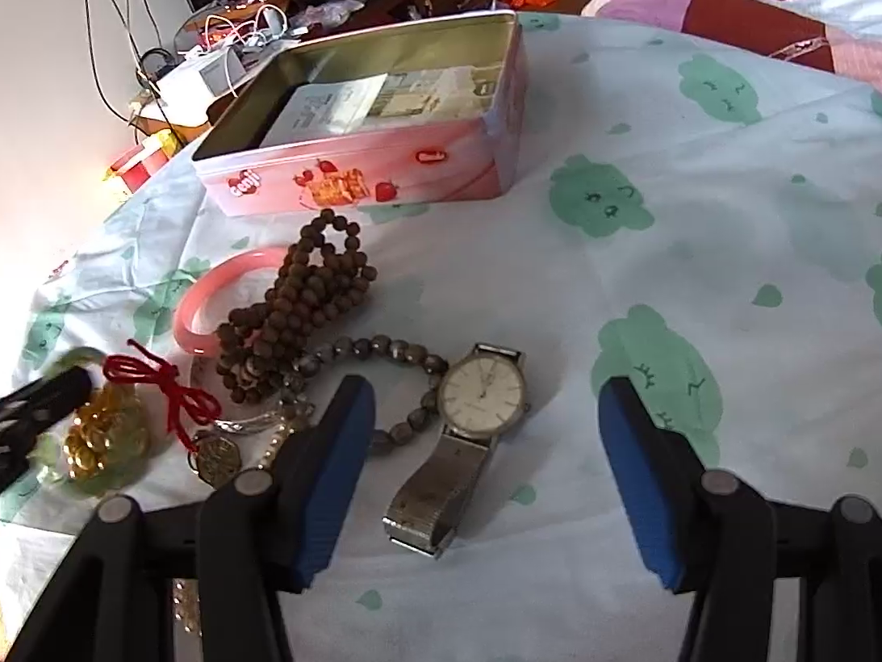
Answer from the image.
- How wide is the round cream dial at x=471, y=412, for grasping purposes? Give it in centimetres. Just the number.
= 3.2
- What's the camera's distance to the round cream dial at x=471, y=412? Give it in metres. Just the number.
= 0.167
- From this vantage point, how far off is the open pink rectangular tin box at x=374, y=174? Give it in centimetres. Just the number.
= 25.5
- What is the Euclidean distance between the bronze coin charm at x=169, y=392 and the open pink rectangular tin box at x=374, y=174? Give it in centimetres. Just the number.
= 15.0
